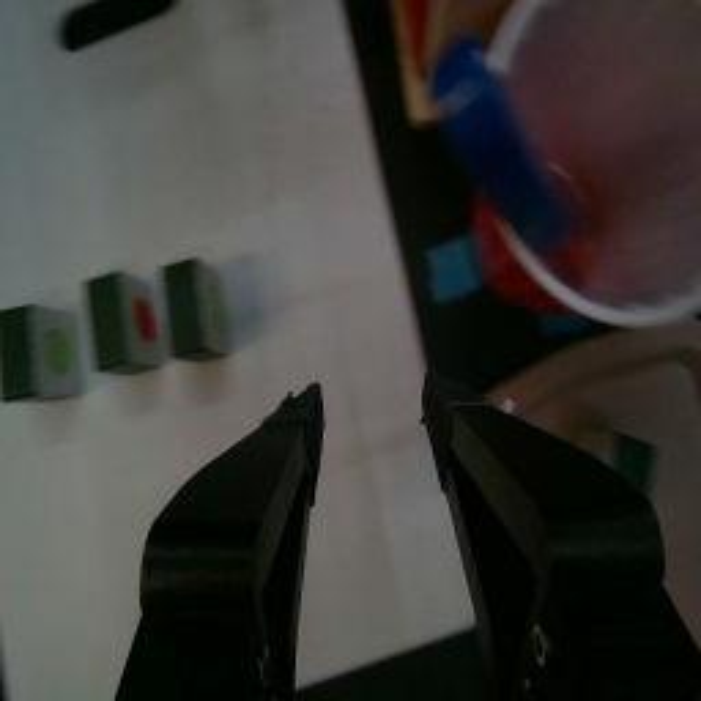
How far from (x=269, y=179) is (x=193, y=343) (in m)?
0.090

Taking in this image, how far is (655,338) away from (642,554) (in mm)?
198

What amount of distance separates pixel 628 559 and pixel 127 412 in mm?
256

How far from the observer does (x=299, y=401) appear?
0.412 feet

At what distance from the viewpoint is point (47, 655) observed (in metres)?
0.247

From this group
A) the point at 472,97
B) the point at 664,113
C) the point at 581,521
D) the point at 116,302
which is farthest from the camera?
the point at 116,302

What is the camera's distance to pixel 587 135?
0.203 metres

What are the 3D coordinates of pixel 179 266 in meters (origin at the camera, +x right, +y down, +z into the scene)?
(-0.091, -0.033, 0.222)

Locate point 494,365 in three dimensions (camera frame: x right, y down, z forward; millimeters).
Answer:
(79, 6, 241)

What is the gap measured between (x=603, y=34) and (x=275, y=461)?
17.4 cm

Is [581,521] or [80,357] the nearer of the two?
[581,521]

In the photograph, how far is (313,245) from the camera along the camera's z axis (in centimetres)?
25.2

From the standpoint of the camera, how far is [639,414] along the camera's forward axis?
0.766 ft

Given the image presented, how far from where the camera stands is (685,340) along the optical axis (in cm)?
22.7

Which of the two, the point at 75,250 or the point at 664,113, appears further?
the point at 75,250

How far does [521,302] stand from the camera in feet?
0.743

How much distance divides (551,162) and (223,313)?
7.52 inches

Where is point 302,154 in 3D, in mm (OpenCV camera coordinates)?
(-30, -88, 257)

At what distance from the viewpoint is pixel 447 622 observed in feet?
0.765

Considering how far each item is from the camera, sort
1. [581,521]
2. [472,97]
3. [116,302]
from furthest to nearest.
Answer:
[116,302] → [472,97] → [581,521]

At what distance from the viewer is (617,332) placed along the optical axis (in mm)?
232

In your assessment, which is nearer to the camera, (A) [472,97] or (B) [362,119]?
(A) [472,97]
